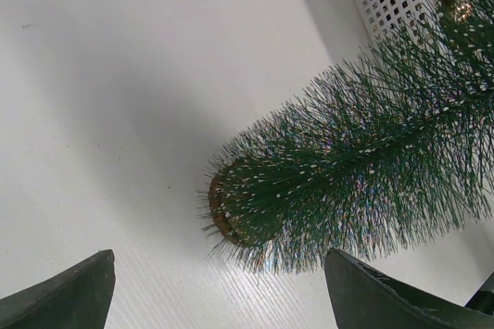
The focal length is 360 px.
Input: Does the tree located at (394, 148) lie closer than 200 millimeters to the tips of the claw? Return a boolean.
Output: True
